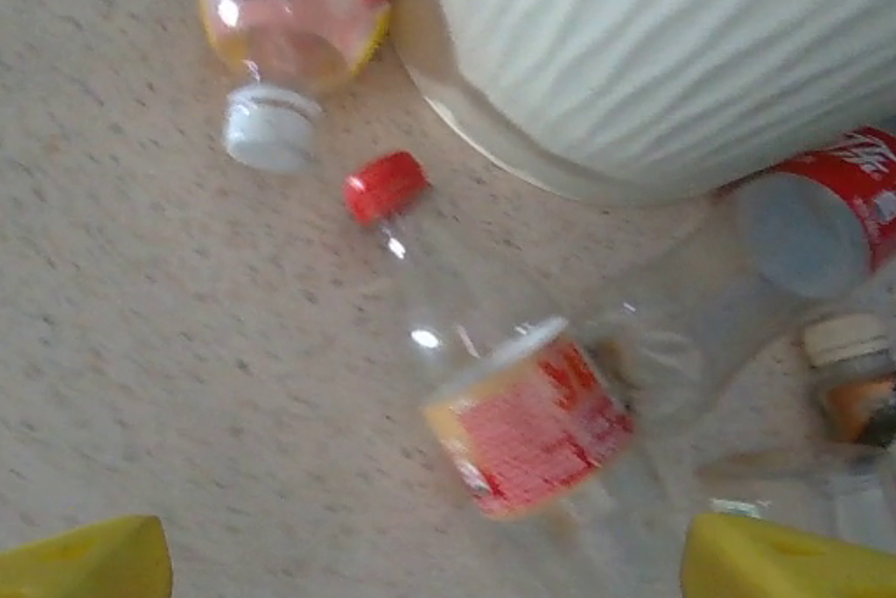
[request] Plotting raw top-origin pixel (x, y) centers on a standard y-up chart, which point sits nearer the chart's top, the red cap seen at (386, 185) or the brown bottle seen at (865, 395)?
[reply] the brown bottle
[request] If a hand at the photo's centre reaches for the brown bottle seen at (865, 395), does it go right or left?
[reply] right
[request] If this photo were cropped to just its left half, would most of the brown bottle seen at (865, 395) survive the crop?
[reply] no
